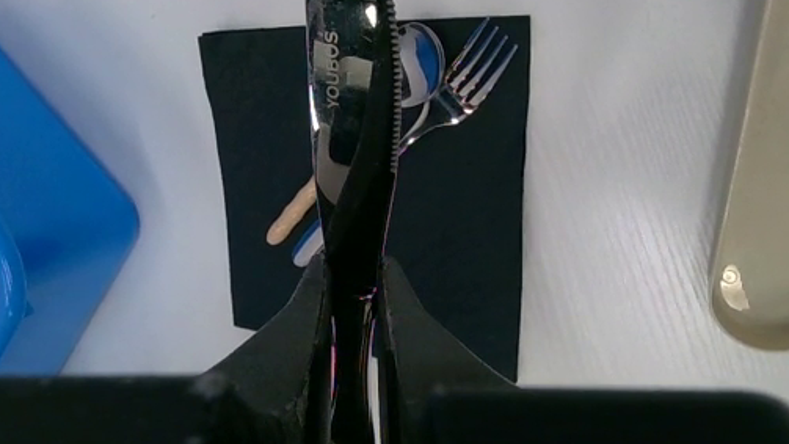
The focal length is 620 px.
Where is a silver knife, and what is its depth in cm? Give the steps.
Location: (353, 57)
Edge pixels: (314, 153), (395, 148)
Size in the image = sqrt((395 - 314)^2 + (153 - 148)^2) = 81 px
True size ≈ 1.6 cm
Depth = focal length * true size / size in the image = 620 * 1.6 / 81 = 12.2 cm
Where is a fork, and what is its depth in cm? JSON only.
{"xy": [476, 69], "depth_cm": 31.1}
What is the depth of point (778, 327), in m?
0.27
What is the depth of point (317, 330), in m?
0.10
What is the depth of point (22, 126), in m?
0.42
